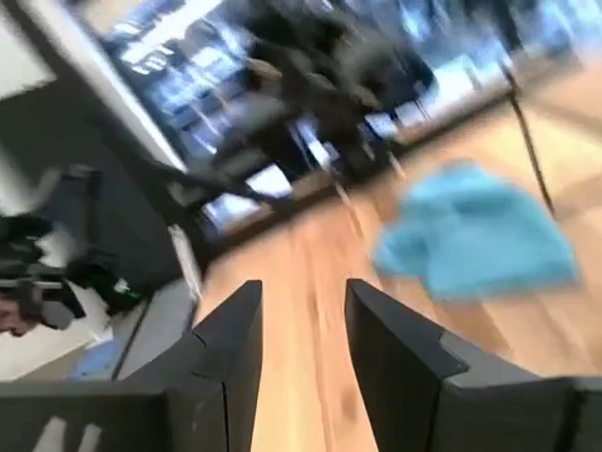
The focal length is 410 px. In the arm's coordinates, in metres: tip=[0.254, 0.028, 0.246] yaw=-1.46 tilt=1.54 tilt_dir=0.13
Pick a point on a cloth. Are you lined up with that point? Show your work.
Cloth: at (474, 245)
Where the gripper would land if it went straight down: below the picture
Offset right in the picture: about 0.121 m
Offset up in the picture: about 0.312 m
Picture right, in the arm's axes = (cos(yaw), sin(yaw)) = (cos(-1.46), sin(-1.46)) = (0.111, -0.994)
Picture up, in the arm's axes = (-sin(yaw), cos(yaw)) = (0.994, 0.111)
Move = offset right * picture right + offset up * picture up = 0.121 * (0.111, -0.994) + 0.312 * (0.994, 0.111) = (0.324, -0.086) m
Goal = tip + move = (0.254, 0.028) + (0.324, -0.086) = (0.578, -0.058) m
Length of the move = sqrt(0.324^2 + (-0.086)^2) = 0.335 m
Lined up (within 0.02 m)? 0.335 >= 0.02, so no
